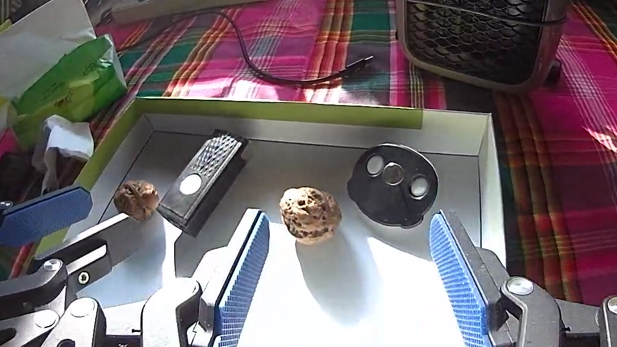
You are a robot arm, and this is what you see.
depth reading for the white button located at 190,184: 7 inches
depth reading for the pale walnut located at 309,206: 6 inches
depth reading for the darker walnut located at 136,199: 7 inches
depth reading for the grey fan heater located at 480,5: 8 inches
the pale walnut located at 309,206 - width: 1 inch
